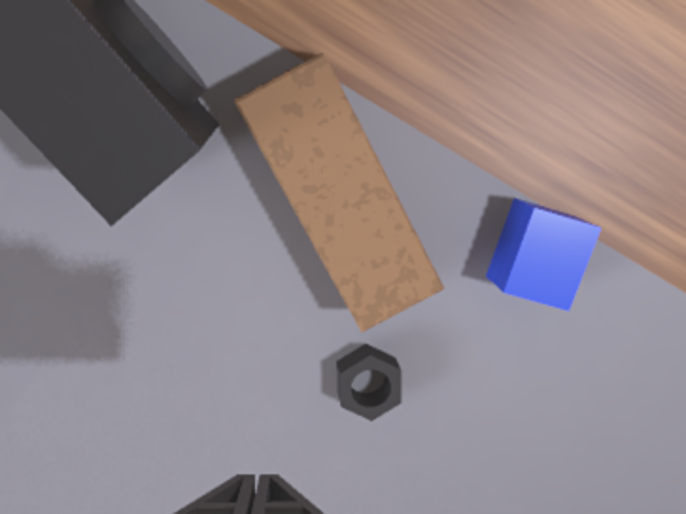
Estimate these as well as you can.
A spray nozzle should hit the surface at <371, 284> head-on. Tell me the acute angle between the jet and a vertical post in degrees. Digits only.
0
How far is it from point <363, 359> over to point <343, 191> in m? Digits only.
0.06
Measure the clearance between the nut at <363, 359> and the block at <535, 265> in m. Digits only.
0.04
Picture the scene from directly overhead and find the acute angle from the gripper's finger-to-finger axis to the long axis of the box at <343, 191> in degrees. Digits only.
62
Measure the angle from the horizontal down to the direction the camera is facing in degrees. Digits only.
74
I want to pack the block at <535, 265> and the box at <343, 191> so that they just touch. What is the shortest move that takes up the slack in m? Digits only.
0.02
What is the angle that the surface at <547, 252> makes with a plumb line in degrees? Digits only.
90
